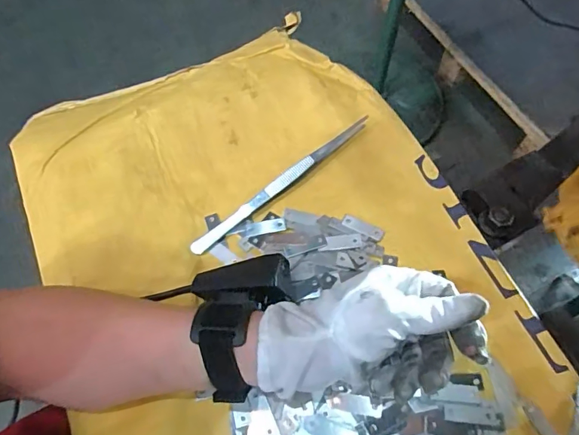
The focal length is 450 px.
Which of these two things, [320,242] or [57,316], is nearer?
[57,316]

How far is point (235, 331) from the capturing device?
0.266 m

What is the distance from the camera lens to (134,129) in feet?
1.350

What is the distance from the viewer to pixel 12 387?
0.283 metres

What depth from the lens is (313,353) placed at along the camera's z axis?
0.843 ft

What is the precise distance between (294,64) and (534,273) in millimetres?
281

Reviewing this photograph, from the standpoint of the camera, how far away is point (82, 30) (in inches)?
68.39

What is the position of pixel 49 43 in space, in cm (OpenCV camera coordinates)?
(-96.3, -69.2, 175.0)

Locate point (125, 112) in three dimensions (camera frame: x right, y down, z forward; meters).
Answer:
(-0.158, -0.100, 0.423)

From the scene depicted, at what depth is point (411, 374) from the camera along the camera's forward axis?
0.273 meters

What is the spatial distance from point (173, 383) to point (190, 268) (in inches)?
4.03

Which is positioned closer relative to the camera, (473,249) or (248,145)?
(473,249)

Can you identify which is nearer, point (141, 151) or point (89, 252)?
point (89, 252)

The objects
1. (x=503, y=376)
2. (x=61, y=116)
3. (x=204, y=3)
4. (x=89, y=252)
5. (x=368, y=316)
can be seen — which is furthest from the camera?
(x=204, y=3)

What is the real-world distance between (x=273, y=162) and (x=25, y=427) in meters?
0.360

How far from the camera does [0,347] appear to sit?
27.0cm

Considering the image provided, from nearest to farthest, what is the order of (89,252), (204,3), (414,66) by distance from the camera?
(89,252) → (414,66) → (204,3)

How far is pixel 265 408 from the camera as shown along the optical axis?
12.30 inches

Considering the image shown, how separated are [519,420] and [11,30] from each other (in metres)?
2.132

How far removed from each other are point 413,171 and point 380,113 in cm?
6.3

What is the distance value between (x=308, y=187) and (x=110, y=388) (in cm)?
22.5

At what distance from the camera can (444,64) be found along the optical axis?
1.285 meters

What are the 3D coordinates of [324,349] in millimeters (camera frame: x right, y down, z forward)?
(20, 76, 255)
